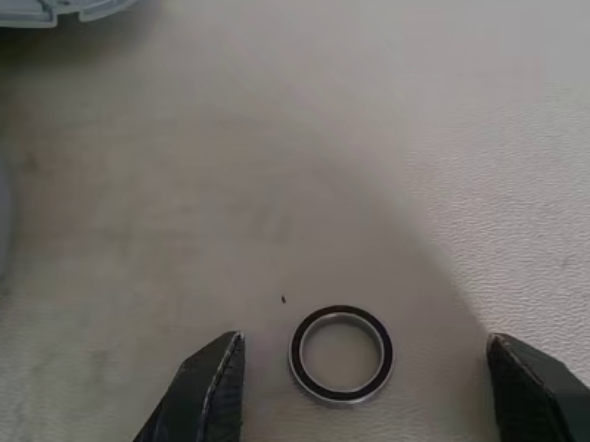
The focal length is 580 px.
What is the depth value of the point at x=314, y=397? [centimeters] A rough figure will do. about 10 cm
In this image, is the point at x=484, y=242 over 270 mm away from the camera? nope
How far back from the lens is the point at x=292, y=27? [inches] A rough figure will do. about 6 in
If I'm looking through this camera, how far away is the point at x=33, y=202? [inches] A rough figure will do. about 5 in
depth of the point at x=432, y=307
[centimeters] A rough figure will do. about 11 cm
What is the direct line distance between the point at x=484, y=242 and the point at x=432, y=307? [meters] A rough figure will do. about 0.02 m
